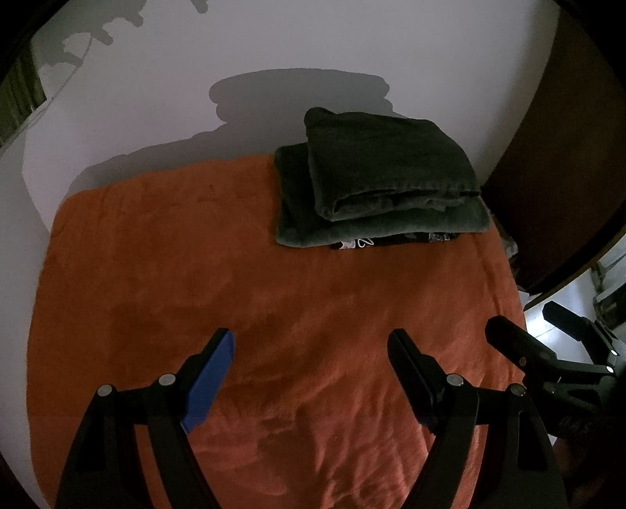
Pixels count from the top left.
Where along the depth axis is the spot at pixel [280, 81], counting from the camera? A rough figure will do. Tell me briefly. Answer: I'd estimate 0.57 m.
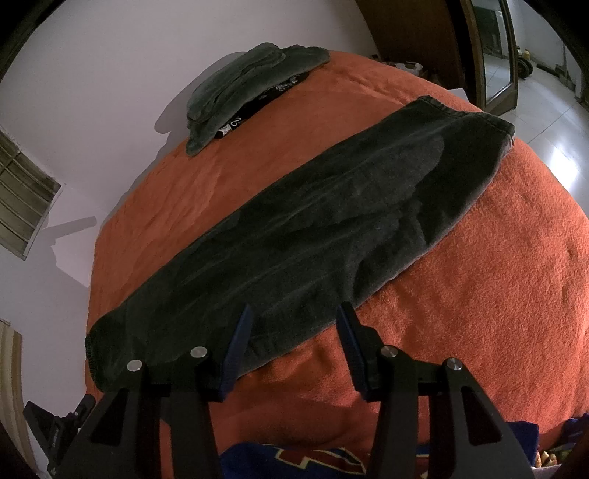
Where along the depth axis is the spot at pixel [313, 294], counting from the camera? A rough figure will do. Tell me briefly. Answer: I'd estimate 0.24 m.
